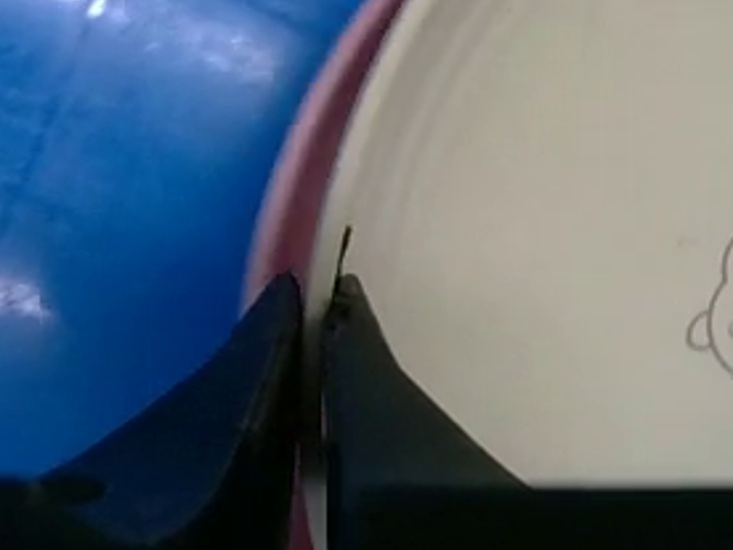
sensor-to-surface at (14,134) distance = 0.21 m.
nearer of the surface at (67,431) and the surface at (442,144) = The surface at (442,144).
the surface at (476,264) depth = 0.16 m.
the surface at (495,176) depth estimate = 0.16 m.
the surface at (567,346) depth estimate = 0.17 m.
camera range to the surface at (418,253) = 0.16 m.
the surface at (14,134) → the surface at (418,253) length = 0.10 m.
